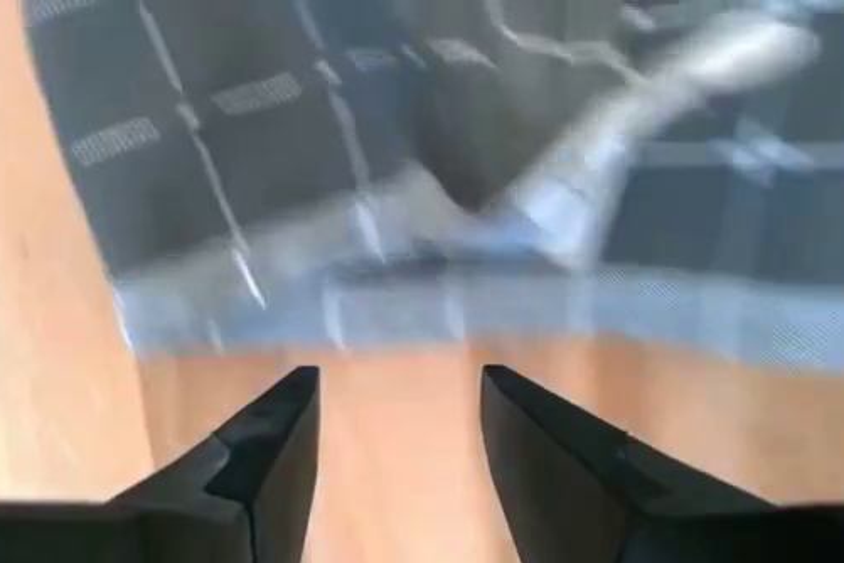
The gap from the gripper tips to the cloth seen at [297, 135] is around 7 cm.
